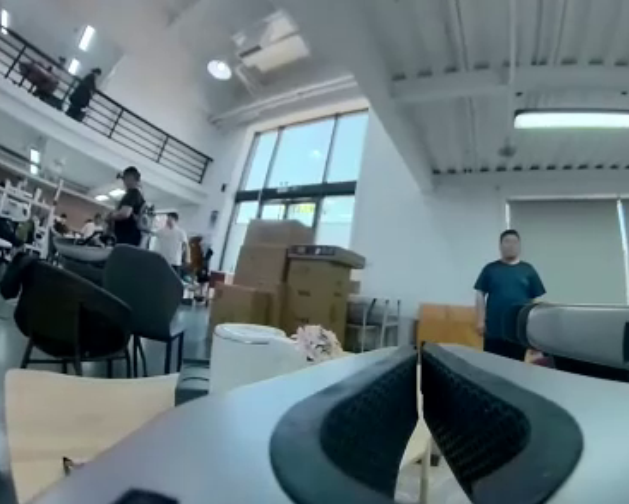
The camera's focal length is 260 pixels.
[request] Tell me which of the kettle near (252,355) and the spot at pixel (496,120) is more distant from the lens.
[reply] spot at pixel (496,120)
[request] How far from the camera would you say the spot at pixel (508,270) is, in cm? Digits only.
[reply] 206.1
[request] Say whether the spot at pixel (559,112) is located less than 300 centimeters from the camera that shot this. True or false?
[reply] True
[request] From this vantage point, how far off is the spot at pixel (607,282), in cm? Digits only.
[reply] 218.2
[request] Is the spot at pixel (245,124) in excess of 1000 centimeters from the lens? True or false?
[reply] False
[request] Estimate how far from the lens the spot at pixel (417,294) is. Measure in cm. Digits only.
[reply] 362.5
